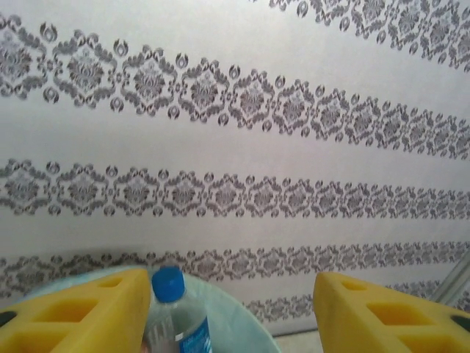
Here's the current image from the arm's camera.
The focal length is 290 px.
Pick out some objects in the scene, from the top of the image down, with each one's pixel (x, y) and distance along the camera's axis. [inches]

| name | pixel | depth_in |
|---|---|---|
| clear plastic bottle | [178, 322] | 10.9 |
| light blue plastic basin | [233, 328] | 11.6 |

